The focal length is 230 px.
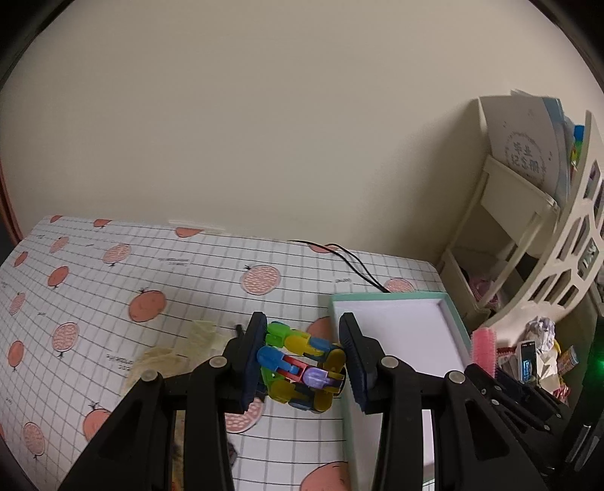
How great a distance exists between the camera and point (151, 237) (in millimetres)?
430

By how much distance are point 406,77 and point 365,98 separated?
0.308 ft

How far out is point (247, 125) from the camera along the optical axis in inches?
15.25

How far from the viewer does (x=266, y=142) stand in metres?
0.41

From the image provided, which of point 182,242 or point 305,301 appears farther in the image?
point 182,242

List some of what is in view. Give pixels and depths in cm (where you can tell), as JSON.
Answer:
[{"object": "pink clip", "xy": [483, 348]}, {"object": "teal-rimmed white tray", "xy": [389, 297], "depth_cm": 37.2}, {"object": "colourful plastic link toy", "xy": [298, 368], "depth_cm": 8.8}, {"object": "fruit-print tablecloth", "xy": [113, 302], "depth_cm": 29.8}]

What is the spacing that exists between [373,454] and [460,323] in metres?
0.25

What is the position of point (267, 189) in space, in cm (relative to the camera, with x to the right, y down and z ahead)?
(-7.0, -14.9, 47.4)

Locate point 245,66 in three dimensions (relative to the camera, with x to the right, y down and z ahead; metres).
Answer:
(-0.102, -0.358, 0.309)

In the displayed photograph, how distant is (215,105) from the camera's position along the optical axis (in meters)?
0.36

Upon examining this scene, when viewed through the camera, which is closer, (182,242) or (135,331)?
(135,331)

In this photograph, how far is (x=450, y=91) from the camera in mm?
282

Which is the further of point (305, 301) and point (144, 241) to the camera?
point (144, 241)

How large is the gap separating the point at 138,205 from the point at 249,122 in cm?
39.5

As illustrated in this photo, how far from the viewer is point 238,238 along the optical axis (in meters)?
0.46

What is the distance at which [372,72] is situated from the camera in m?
0.30

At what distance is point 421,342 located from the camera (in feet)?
1.05

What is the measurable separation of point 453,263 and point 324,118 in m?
0.46
